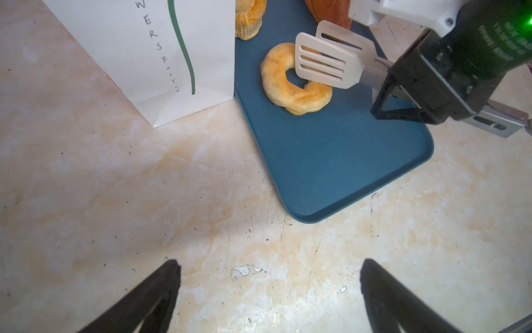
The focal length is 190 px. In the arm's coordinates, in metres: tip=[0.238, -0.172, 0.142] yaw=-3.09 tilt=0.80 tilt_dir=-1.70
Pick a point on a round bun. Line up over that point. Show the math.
Round bun: at (300, 101)
Where the gripper would land: (247, 248)
Gap right in the image ≈ 0.061 m
Gap up in the image ≈ 0.168 m
Image right, in the arm's axes = (cos(yaw), sin(yaw)) = (cos(-3.09), sin(-3.09)) = (-0.999, -0.052)
Image up, in the arm's axes = (-sin(yaw), cos(yaw)) = (0.052, -0.999)
Move = gap right · image right + gap up · image up = 0.061 · (-0.999, -0.052) + 0.168 · (0.052, -0.999) = (-0.052, -0.171) m
New position = tip + move = (0.238, -0.172) + (-0.052, -0.171) = (0.186, -0.343) m
Length of the move = √((-0.052)² + (-0.171)²) = 0.179 m
Lined up before moving (within 0.02 m)? 0.179 ≥ 0.02, so no
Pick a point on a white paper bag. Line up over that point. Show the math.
White paper bag: at (167, 58)
Where the gripper would land: (247, 248)
Gap right in the image ≈ -0.079 m
Gap up in the image ≈ 0.149 m
Image right, in the arm's axes = (cos(yaw), sin(yaw)) = (cos(-3.09), sin(-3.09)) = (-0.999, -0.052)
Image up, in the arm's axes = (-sin(yaw), cos(yaw)) = (0.052, -0.999)
Move = gap right · image right + gap up · image up = -0.079 · (-0.999, -0.052) + 0.149 · (0.052, -0.999) = (0.087, -0.145) m
New position = tip + move = (0.238, -0.172) + (0.087, -0.145) = (0.325, -0.317) m
Length of the move = √(0.087² + (-0.145)²) = 0.169 m
Lined up before moving (within 0.02 m)? 0.169 ≥ 0.02, so no
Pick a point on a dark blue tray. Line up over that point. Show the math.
Dark blue tray: at (333, 154)
Where the gripper would land: (247, 248)
Gap right in the image ≈ 0.118 m
Gap up in the image ≈ 0.113 m
Image right, in the arm's axes = (cos(yaw), sin(yaw)) = (cos(-3.09), sin(-3.09)) = (-0.999, -0.052)
Image up, in the arm's axes = (-sin(yaw), cos(yaw)) = (0.052, -0.999)
Move = gap right · image right + gap up · image up = 0.118 · (-0.999, -0.052) + 0.113 · (0.052, -0.999) = (-0.112, -0.119) m
New position = tip + move = (0.238, -0.172) + (-0.112, -0.119) = (0.126, -0.291) m
Length of the move = √((-0.112)² + (-0.119)²) = 0.163 m
Lined up before moving (within 0.02 m)? 0.163 ≥ 0.02, so no
